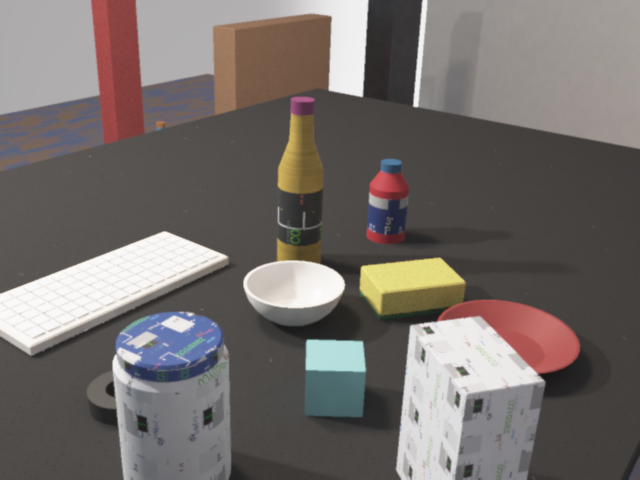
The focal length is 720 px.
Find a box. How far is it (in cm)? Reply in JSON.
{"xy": [466, 405], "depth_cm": 49.5}
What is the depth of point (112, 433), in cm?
66.6
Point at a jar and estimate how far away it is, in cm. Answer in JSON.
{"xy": [173, 398], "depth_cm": 53.3}
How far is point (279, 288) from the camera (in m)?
0.906
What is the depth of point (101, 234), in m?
1.075
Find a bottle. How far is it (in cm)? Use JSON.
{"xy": [388, 204], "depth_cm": 105.3}
